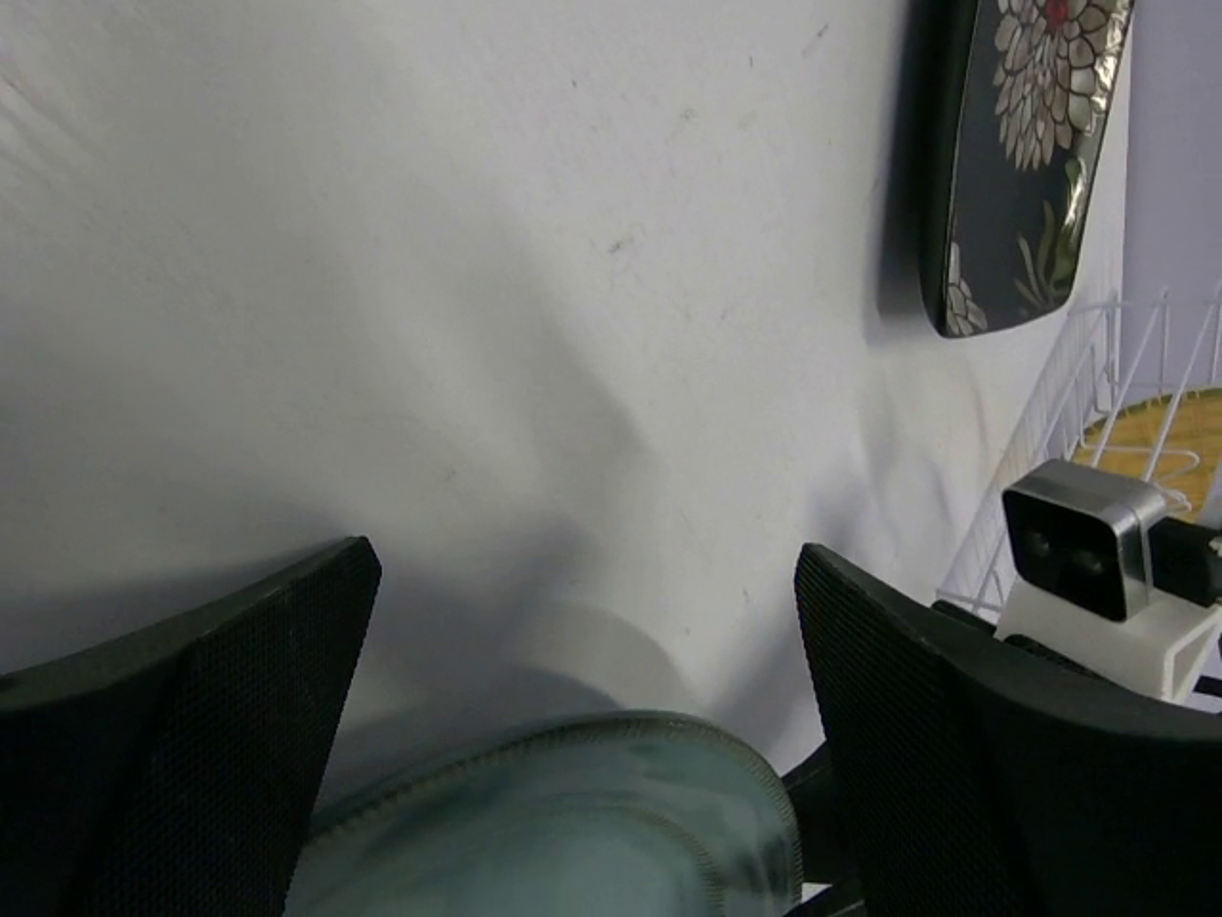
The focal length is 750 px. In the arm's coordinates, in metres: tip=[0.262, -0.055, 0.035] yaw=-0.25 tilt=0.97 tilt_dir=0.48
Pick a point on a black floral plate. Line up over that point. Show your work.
Black floral plate: pixel (1028, 65)
Where the gripper would land: (484, 513)
Error right in the picture ≈ 0.291 m
Error up in the picture ≈ 0.133 m
Picture right, in the arm's axes = (cos(yaw), sin(yaw)) = (cos(-0.25), sin(-0.25)) = (0.969, -0.247)
Picture up, in the arm's axes = (-sin(yaw), cos(yaw)) = (0.247, 0.969)
Move = error right · picture right + error up · picture up = 0.291 · (0.969, -0.247) + 0.133 · (0.247, 0.969) = (0.315, 0.057) m
New position = tip + move = (0.262, -0.055) + (0.315, 0.057) = (0.577, 0.002) m
Distance to move = √(0.315² + 0.057²) = 0.320 m
Already lined up (within 0.02 m)? 0.320 ≥ 0.02, so no
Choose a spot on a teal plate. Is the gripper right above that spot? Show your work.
Teal plate: pixel (617, 812)
Where the gripper would land: (484, 513)
Error right in the picture ≈ 0.020 m
Error up in the picture ≈ -0.081 m
Picture right, in the arm's axes = (cos(yaw), sin(yaw)) = (cos(-0.25), sin(-0.25)) = (0.969, -0.247)
Picture up, in the arm's axes = (-sin(yaw), cos(yaw)) = (0.247, 0.969)
Move = error right · picture right + error up · picture up = 0.020 · (0.969, -0.247) + (-0.081) · (0.247, 0.969) = (-0.001, -0.083) m
New position = tip + move = (0.262, -0.055) + (-0.001, -0.083) = (0.261, -0.138) m
Distance to move = √((-0.001)² + (-0.083)²) = 0.083 m
Lined up (within 0.02 m)? 0.083 ≥ 0.02, so no
